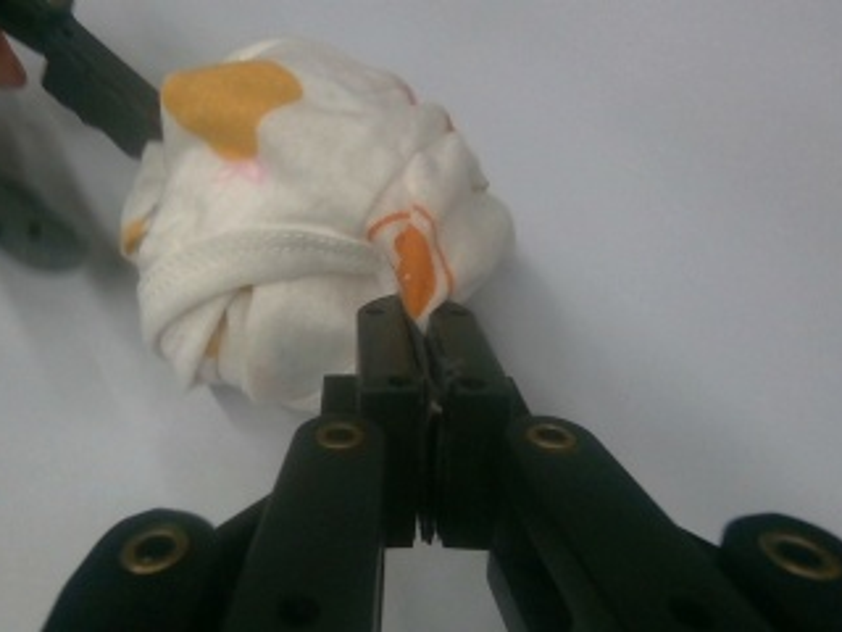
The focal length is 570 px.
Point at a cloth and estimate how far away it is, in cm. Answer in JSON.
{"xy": [314, 206], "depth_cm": 9.6}
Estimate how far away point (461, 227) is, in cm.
11.0
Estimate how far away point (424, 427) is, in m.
0.079
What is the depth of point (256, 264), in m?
0.095
